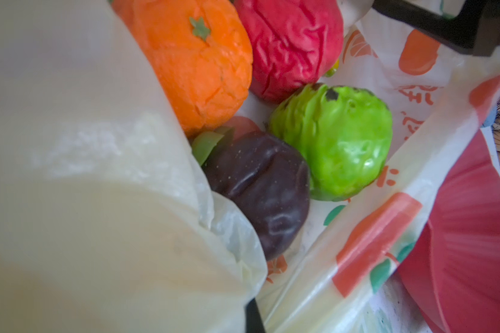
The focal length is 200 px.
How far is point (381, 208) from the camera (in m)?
0.100
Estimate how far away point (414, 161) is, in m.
0.110
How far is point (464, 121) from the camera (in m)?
0.112
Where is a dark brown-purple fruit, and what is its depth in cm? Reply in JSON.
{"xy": [257, 194], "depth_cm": 8.4}
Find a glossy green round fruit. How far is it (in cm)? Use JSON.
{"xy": [332, 141], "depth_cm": 10.0}
